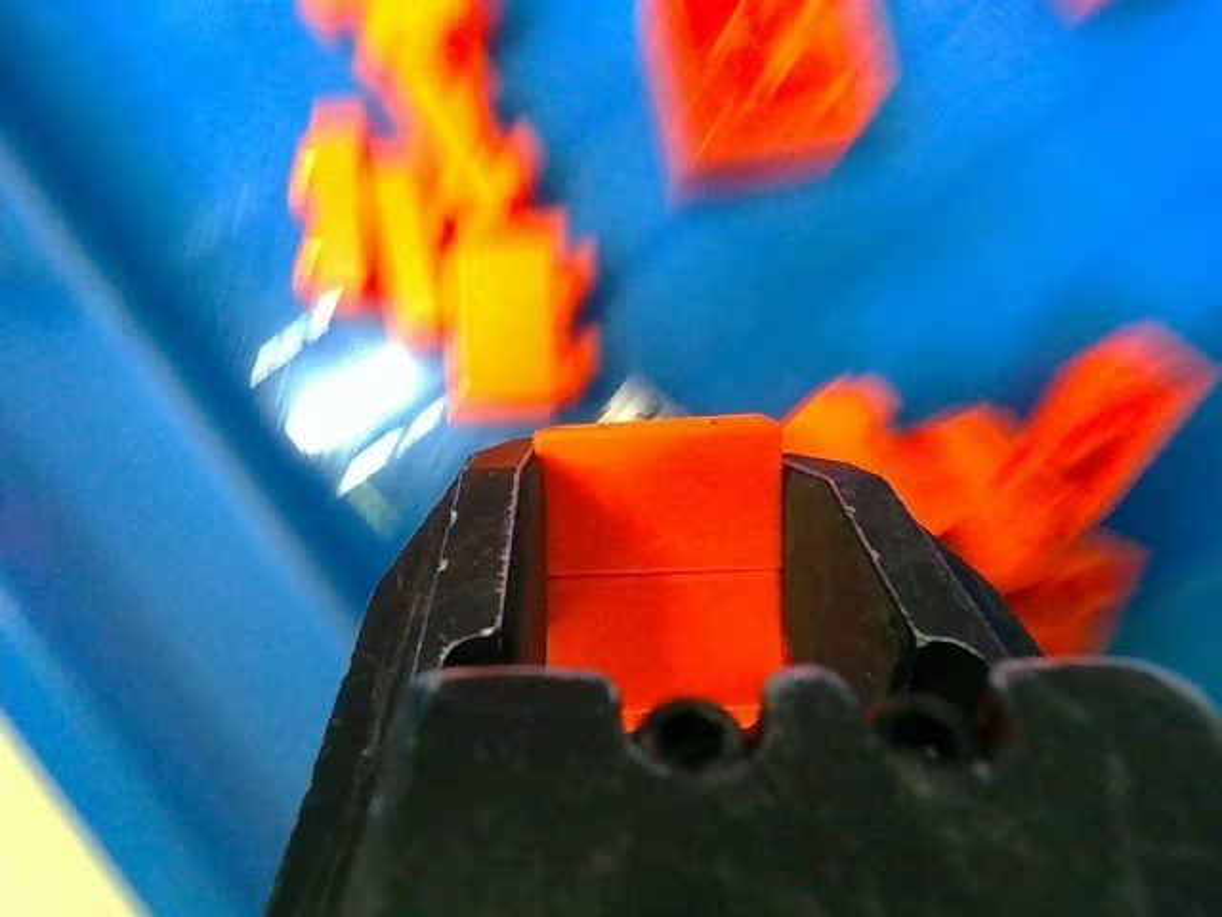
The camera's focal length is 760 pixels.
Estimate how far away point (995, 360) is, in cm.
14.6
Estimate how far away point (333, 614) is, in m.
0.136
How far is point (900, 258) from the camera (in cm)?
15.0
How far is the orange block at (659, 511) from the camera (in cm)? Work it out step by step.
True span ≈ 2.1 cm
Edge pixels: (657, 420), (661, 571)
Apparent span = √((661 - 657)² + (571 - 420)²) = 151 px
Depth = focal length × true span / apparent span = 760 × 2.1 / 151 = 10.6 cm
